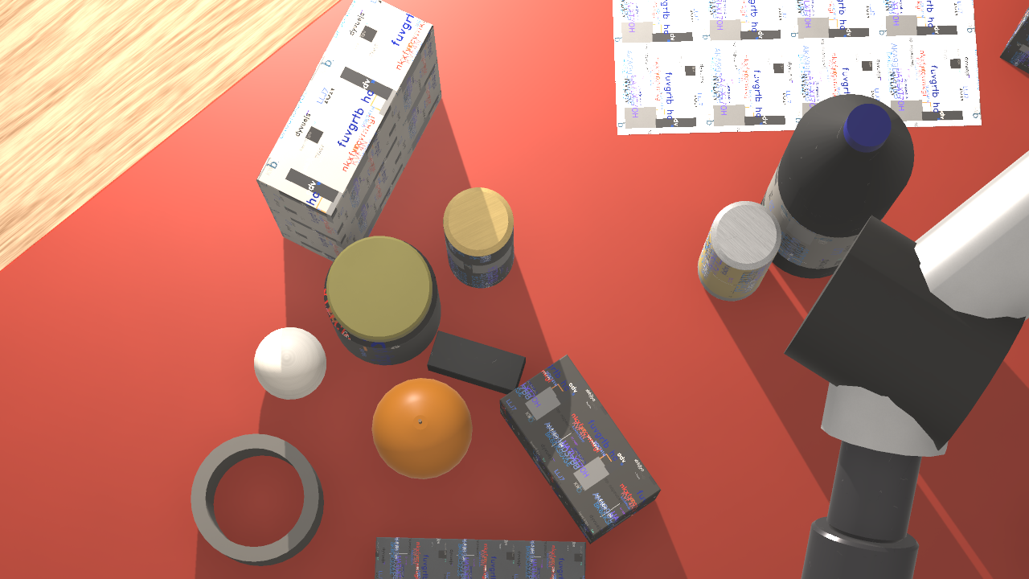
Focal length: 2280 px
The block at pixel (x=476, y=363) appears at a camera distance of 1.79 m.
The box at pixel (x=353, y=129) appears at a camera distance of 1.66 m.
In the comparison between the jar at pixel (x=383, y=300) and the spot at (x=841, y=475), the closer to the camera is the spot at (x=841, y=475).
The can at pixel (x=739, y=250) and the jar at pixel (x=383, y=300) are 0.27 m apart.
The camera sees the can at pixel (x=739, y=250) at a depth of 1.70 m.
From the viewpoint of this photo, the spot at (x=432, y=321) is 1.76 m away.
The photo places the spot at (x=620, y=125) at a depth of 1.86 m.
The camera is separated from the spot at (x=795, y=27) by 1.87 m.
